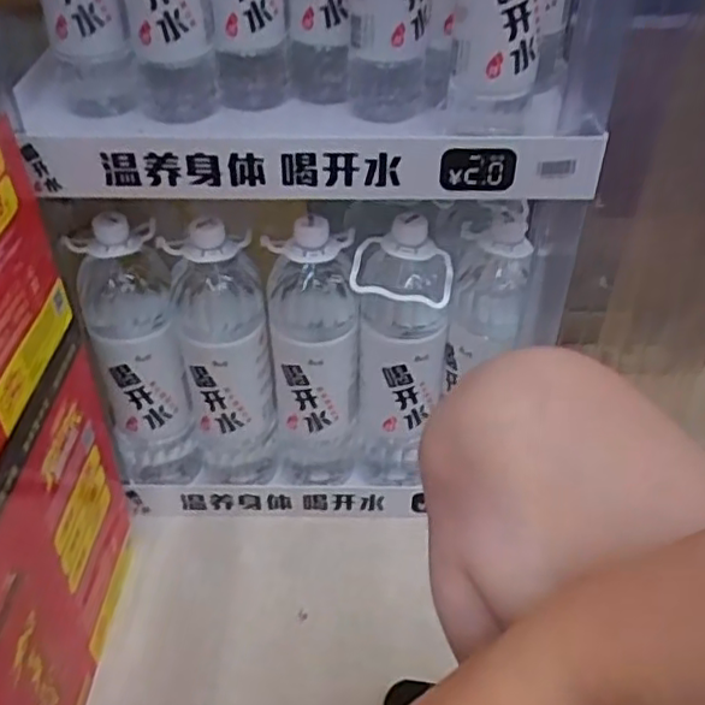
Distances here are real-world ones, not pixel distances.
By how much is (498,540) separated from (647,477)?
0.266 ft

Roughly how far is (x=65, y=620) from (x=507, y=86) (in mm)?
571

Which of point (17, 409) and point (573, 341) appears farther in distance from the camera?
point (573, 341)

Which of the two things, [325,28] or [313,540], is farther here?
[313,540]

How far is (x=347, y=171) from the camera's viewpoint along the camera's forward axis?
1.963 feet

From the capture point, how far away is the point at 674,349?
81.4 centimetres

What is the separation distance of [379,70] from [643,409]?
0.40m

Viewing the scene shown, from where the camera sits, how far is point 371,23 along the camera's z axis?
626 millimetres

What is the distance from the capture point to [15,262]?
52.7 cm

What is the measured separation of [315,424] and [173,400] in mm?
150

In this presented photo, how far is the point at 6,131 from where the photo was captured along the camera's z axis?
1.698ft

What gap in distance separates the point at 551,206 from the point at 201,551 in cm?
52.0

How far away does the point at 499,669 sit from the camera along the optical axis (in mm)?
324

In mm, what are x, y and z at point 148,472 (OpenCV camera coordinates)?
(-233, 137, 858)

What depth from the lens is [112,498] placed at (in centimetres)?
75.1

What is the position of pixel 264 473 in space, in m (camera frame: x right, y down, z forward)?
(-0.103, 0.140, 0.874)

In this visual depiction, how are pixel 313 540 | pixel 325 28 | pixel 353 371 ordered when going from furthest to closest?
pixel 313 540
pixel 353 371
pixel 325 28

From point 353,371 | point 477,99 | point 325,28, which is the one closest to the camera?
point 477,99

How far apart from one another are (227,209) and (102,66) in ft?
0.51

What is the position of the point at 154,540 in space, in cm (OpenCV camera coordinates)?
(-22.2, 21.1, 84.3)

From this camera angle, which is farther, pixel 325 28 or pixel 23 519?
pixel 325 28

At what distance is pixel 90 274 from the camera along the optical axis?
0.71 metres

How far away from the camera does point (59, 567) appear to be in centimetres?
62.5
